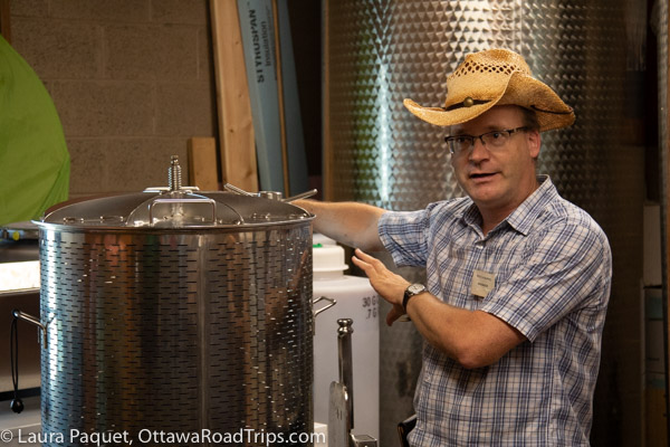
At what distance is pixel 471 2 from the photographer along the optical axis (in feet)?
11.2

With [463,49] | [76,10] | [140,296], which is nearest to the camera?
[140,296]

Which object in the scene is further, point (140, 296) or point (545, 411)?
point (545, 411)

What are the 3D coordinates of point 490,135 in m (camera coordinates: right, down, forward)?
(0.39, -0.22, 2.35)

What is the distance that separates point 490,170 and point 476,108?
0.16 metres

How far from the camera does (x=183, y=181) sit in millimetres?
4414

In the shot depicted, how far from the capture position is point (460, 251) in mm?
2424

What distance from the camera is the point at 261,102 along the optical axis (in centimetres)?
453

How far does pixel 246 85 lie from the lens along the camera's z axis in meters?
4.51

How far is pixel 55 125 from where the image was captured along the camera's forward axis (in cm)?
397

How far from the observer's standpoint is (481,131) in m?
2.35

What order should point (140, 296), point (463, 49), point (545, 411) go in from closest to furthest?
point (140, 296)
point (545, 411)
point (463, 49)

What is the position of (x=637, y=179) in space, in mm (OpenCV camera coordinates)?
(1222, -178, 3777)

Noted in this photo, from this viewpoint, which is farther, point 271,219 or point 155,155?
point 155,155

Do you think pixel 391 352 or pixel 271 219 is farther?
pixel 391 352

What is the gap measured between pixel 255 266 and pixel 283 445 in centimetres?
43

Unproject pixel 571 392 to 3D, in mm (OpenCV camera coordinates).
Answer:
(577, 414, 2283)

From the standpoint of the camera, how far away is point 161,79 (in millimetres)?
4379

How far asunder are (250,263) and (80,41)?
2561 millimetres

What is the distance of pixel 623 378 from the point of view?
373cm

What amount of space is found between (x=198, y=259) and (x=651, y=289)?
2.60 metres

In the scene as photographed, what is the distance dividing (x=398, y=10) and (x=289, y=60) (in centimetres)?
125

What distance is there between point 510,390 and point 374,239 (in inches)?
30.7
